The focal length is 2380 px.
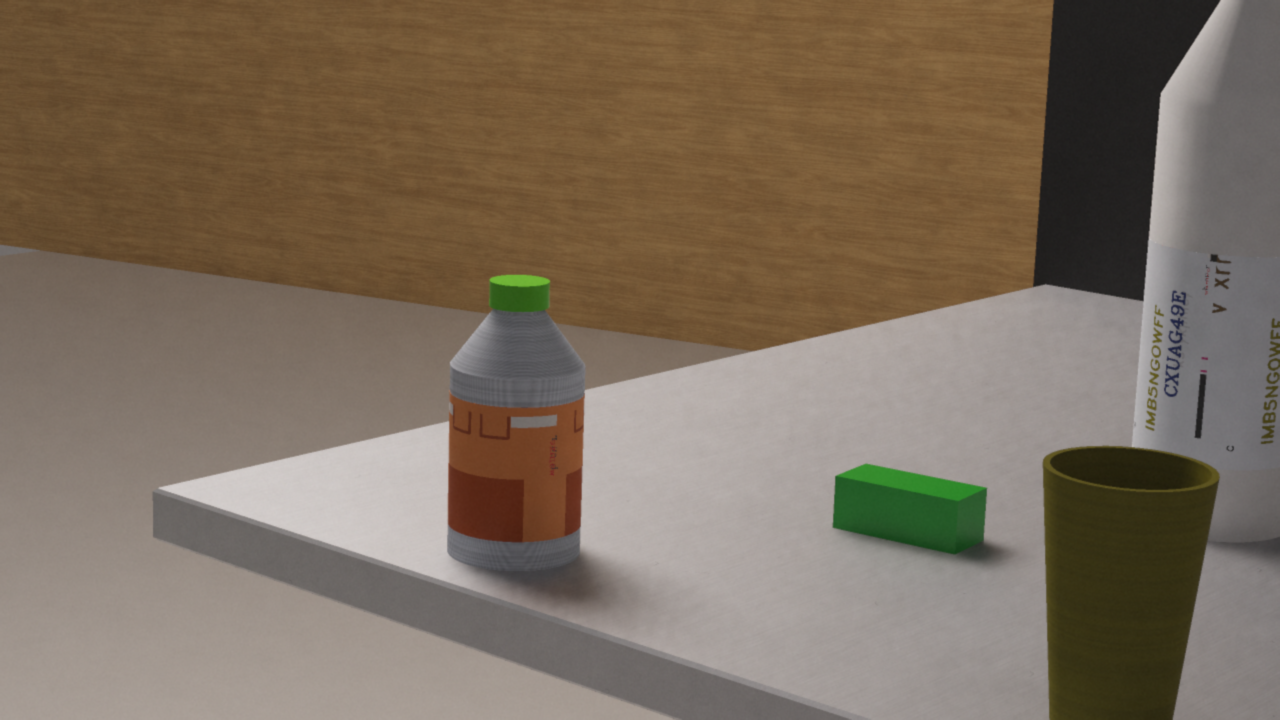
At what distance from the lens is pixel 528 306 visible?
3.843ft

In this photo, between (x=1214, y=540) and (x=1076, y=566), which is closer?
(x=1076, y=566)

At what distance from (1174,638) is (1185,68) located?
15.57 inches

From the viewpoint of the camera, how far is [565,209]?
5.54m

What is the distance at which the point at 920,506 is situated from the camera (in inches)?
48.80

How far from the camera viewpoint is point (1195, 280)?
124.9cm

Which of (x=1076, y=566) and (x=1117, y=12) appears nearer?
(x=1076, y=566)

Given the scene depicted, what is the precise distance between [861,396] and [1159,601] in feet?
2.04

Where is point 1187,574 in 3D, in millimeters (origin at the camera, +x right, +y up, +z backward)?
(222, -87, -962)

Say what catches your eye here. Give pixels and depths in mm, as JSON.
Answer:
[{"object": "bottle", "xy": [516, 436], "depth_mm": 1165}]

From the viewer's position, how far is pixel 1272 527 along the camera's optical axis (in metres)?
1.28

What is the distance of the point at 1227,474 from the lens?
1.26 metres

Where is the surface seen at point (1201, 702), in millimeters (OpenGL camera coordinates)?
(244, -149, -1033)

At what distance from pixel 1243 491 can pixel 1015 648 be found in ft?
0.77

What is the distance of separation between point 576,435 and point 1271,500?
0.38 m

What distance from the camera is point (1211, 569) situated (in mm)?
1223

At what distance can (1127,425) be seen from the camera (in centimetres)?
151.8

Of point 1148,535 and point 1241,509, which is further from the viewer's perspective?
point 1241,509
